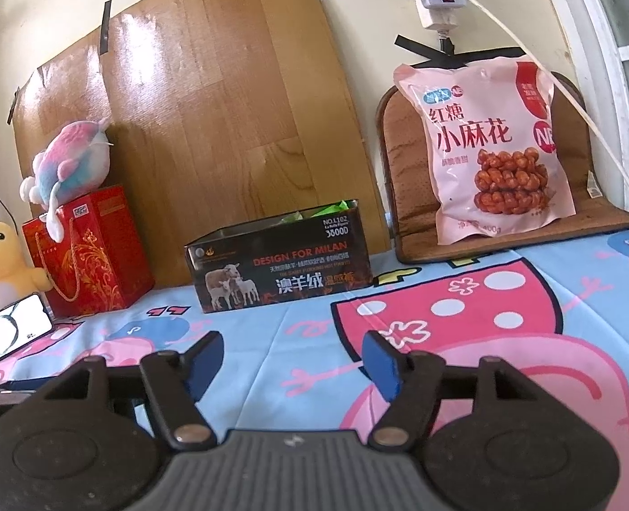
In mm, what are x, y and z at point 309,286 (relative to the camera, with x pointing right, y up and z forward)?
(-5, -33, 349)

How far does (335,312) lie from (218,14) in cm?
46.6

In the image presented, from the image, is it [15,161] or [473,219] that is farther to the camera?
[15,161]

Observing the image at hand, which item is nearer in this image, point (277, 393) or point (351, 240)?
point (277, 393)

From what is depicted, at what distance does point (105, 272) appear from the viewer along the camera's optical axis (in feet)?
1.486

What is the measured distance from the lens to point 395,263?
0.393 metres

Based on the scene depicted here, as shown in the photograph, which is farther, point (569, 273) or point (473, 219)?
point (473, 219)

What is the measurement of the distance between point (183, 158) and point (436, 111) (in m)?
0.383

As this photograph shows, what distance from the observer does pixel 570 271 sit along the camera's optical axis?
0.238 m

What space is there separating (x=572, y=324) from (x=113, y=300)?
580 millimetres

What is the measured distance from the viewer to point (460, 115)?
34.3 cm

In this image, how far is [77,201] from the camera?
41.8 centimetres

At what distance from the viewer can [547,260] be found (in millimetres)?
275

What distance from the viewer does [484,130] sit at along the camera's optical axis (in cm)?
33.6

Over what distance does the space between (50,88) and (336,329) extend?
0.728 m

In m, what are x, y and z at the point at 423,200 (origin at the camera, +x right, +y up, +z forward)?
(0.157, 0.079, 0.460)

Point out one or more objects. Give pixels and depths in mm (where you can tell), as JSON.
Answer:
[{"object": "brown cushion", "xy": [408, 203], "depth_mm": 467}, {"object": "open black tin", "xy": [280, 266], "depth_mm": 347}, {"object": "white cable", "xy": [588, 122]}]

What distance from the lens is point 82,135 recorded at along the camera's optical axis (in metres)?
0.414
